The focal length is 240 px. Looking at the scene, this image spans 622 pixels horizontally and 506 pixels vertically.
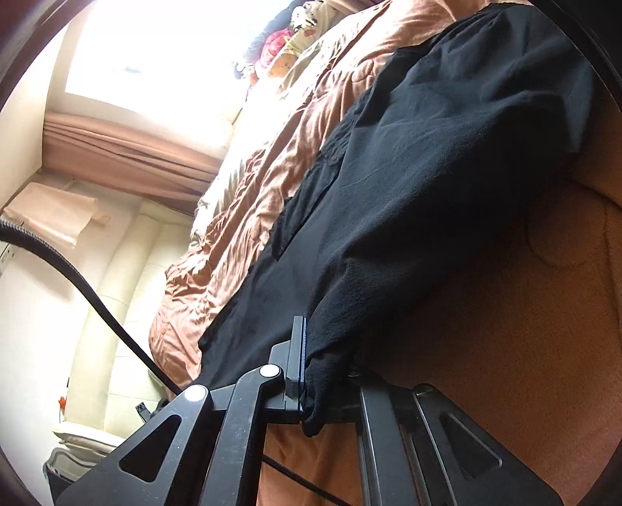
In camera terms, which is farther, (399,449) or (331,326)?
(331,326)

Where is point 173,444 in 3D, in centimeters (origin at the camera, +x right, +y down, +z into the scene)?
(-3.4, 4.5, 4.1)

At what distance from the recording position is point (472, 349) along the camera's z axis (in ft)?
0.312

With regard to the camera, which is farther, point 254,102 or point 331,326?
point 254,102

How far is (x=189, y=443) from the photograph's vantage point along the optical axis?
4.3 cm

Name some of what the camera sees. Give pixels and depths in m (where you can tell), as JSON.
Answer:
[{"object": "blanket", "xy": [505, 331], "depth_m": 0.084}, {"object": "pants", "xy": [447, 164], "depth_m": 0.073}, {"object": "black cable", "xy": [78, 280]}]

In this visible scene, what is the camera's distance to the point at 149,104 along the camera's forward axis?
103.5 centimetres

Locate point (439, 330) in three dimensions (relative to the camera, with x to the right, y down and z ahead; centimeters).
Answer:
(6.8, 3.6, 11.3)

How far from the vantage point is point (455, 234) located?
0.271 ft

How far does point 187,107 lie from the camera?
47.92 inches

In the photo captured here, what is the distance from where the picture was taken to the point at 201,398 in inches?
2.38

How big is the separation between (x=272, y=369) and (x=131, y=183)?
1662mm

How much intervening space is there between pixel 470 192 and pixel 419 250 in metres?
0.031

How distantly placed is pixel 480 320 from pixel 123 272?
5.054 feet

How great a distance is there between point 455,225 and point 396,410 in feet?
0.225

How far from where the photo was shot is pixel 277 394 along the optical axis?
0.240 feet

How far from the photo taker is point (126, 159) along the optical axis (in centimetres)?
103.0
